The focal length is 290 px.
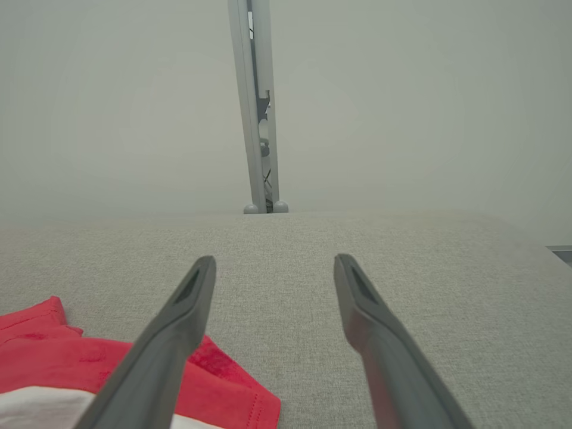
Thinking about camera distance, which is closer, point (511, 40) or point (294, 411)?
point (294, 411)

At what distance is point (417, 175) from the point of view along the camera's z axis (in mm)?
735

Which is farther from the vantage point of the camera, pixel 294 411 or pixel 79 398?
pixel 294 411

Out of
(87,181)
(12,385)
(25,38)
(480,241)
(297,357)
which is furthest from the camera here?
(87,181)

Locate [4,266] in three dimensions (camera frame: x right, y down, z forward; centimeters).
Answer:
(-35.6, 6.5, 33.9)

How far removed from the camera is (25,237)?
416 millimetres

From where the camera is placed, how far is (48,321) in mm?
238

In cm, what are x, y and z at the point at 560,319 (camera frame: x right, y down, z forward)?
(24.0, 9.2, 25.2)

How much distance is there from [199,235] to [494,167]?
716 mm

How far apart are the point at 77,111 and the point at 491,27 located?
34.23 inches

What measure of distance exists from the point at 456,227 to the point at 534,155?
1.645 ft

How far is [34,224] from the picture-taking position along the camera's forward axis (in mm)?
749

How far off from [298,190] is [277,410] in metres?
0.608

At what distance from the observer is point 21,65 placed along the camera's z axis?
0.585 m

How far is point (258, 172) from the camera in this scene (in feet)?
2.387

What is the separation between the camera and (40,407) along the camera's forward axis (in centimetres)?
14.4

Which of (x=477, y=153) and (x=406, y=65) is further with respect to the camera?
(x=477, y=153)

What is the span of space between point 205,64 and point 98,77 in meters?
0.227

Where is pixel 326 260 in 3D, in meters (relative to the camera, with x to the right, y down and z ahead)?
(0.044, 0.052, 0.327)

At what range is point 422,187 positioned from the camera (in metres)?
0.750

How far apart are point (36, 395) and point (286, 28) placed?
25.92 inches

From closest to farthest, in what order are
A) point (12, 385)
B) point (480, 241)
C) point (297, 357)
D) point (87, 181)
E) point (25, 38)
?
point (12, 385)
point (297, 357)
point (480, 241)
point (25, 38)
point (87, 181)

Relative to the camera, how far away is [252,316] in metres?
0.254
